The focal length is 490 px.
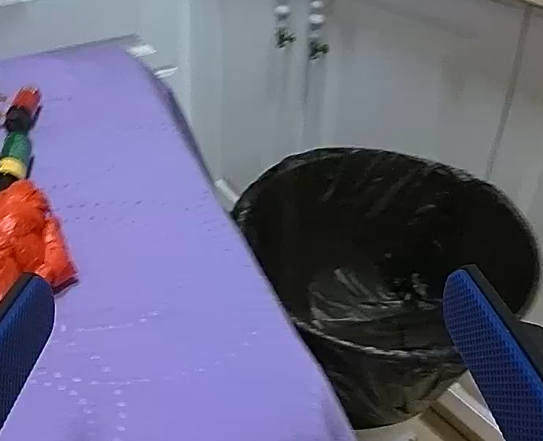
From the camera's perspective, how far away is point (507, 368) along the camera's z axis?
8.5 centimetres

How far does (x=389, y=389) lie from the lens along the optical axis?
34.0 centimetres

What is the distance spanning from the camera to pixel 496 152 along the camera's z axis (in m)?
0.52

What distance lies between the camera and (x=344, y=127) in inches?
28.39

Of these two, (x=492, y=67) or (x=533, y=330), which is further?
(x=492, y=67)

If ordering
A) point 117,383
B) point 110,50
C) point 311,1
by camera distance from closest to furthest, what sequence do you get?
point 117,383 → point 110,50 → point 311,1

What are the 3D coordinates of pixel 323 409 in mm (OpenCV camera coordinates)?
(24, 86, 208)

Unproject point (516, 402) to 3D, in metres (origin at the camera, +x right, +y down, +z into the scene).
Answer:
(0.046, 0.036, 0.079)

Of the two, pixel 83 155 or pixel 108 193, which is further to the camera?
pixel 83 155

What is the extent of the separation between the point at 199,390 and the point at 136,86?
0.34m

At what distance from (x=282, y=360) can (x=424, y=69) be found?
0.46 meters

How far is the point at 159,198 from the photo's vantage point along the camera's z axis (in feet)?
1.00

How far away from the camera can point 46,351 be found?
0.21 m

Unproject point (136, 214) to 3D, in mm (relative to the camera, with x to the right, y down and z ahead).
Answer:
(-83, -3, 292)

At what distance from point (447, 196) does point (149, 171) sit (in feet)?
1.04

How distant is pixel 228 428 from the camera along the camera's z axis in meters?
0.19

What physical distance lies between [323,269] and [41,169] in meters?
0.32

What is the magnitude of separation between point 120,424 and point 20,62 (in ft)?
1.54

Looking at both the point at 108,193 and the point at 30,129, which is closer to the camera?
the point at 108,193

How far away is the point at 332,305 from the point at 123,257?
0.32 metres

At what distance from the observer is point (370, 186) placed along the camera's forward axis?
0.52m

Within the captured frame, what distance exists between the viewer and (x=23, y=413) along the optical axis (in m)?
0.18

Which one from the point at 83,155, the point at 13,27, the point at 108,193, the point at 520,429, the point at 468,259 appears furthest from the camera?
the point at 13,27
